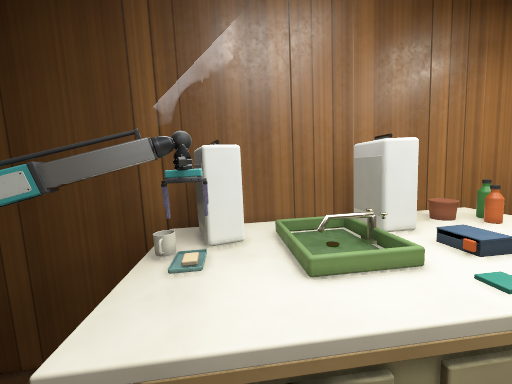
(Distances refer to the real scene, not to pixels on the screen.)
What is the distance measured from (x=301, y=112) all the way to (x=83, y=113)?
132.3 cm

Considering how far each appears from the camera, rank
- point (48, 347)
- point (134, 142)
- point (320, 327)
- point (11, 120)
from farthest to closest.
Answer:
1. point (48, 347)
2. point (11, 120)
3. point (134, 142)
4. point (320, 327)

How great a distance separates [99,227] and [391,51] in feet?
7.218

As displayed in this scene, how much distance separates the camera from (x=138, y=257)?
59.66 inches

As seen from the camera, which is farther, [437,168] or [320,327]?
[437,168]

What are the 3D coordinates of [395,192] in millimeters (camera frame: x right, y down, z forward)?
(674, 2, 1141)

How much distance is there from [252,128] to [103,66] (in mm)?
937

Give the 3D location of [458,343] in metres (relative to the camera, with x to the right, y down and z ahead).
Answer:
(0.446, 0.333, 0.520)

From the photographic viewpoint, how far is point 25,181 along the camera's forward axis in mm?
663

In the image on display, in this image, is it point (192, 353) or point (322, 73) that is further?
point (322, 73)

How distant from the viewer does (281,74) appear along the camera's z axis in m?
1.499

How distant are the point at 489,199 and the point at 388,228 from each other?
1.945 feet

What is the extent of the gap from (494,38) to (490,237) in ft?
5.493

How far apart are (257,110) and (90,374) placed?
1.406 metres

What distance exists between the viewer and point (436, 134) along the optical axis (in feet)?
5.456

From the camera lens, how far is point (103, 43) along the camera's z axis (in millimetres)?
1366

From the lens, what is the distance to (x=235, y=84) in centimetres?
147.3

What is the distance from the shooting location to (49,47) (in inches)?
52.64

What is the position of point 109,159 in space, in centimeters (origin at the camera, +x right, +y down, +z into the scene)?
(-46.2, -10.2, 74.4)

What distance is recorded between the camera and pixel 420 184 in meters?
1.689

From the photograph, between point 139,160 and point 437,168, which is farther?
point 437,168

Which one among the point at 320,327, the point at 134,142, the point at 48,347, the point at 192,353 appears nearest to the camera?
the point at 192,353

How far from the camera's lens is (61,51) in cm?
134.6
